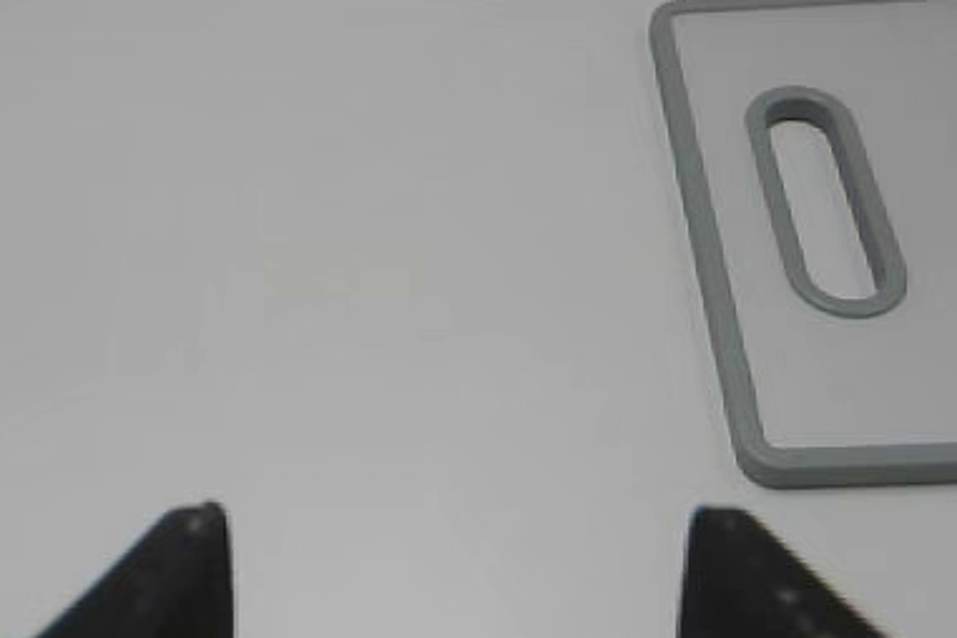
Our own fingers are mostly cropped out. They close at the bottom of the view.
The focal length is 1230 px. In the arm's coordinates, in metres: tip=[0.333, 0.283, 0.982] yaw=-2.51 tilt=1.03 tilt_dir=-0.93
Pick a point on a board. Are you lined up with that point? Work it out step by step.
Board: pixel (950, 360)
Going straight down, the gripper lands: below the image
Offset right in the image ≈ 0.162 m
Offset up in the image ≈ 0.177 m
Image right, in the arm's axes = (cos(yaw), sin(yaw)) = (cos(-2.51), sin(-2.51)) = (-0.807, -0.590)
Image up, in the arm's axes = (-sin(yaw), cos(yaw)) = (0.590, -0.807)
Move = offset right × image right + offset up × image up = 0.162 × (-0.807, -0.590) + 0.177 × (0.590, -0.807) = (-0.026, -0.238) m
Goal = tip + move = (0.333, 0.283) + (-0.026, -0.238) = (0.307, 0.045) m
Distance to move = √((-0.026)² + (-0.238)²) = 0.239 m
Lined up (within 0.02 m)? 0.239 ≥ 0.02, so no
